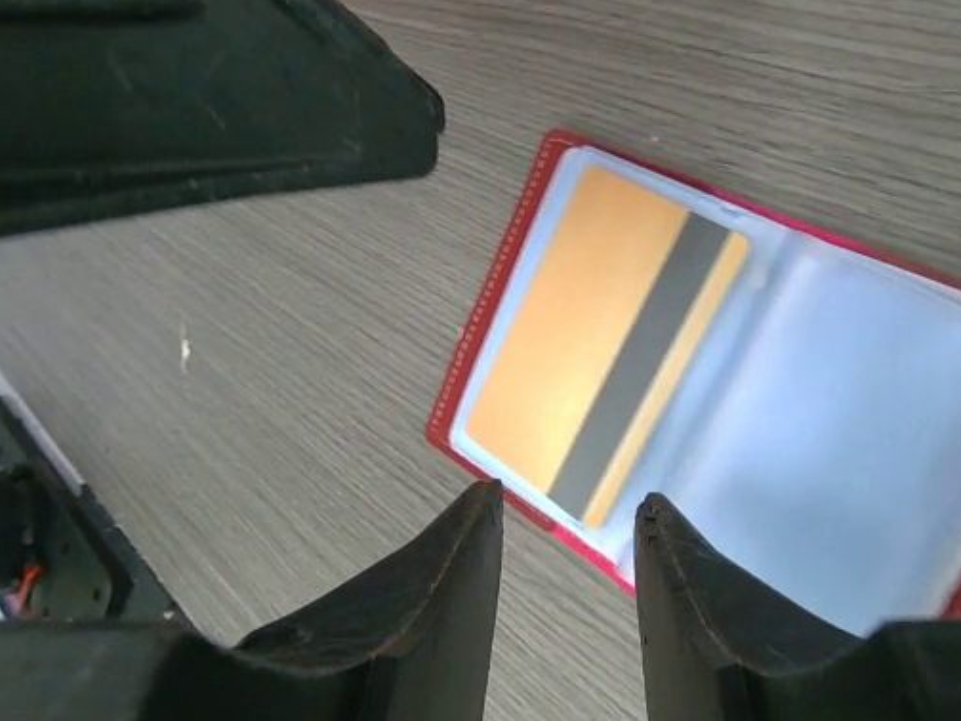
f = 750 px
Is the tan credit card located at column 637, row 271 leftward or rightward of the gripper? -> right
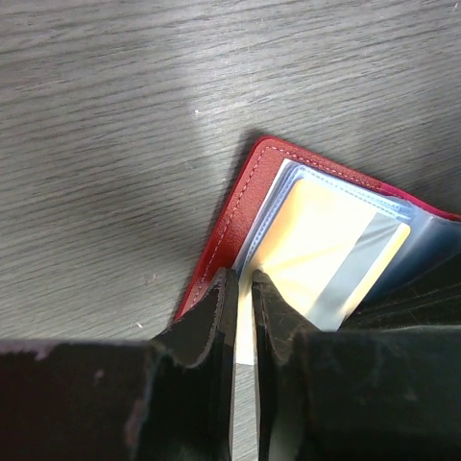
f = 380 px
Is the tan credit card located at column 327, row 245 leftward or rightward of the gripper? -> right
